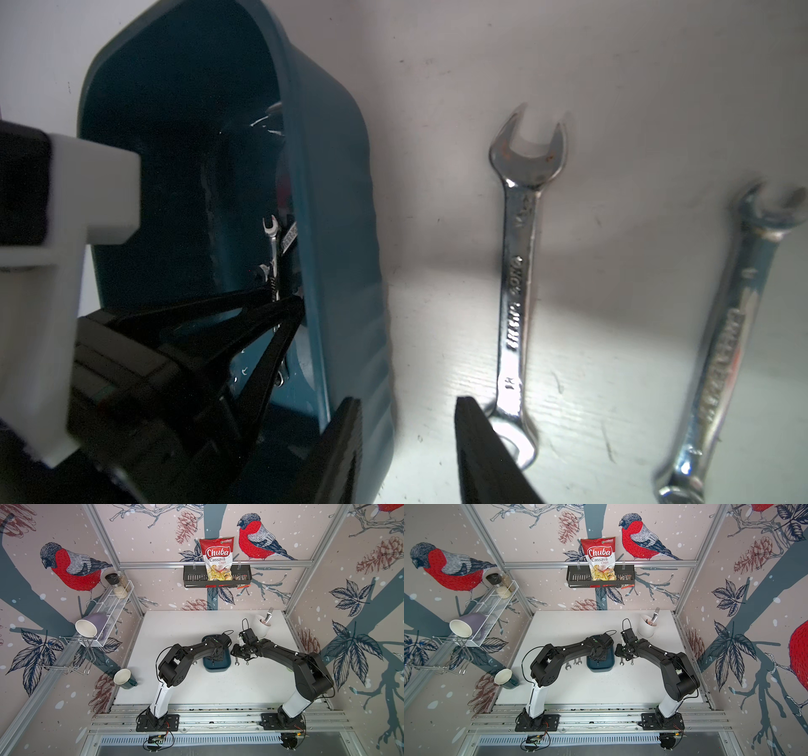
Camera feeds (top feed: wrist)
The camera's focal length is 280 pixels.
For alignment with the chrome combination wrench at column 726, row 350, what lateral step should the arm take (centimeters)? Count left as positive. -11.2
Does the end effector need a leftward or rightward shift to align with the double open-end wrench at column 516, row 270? right
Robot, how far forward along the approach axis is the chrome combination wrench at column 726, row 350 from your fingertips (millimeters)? 12
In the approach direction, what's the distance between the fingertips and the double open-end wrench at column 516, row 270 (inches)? 1.7
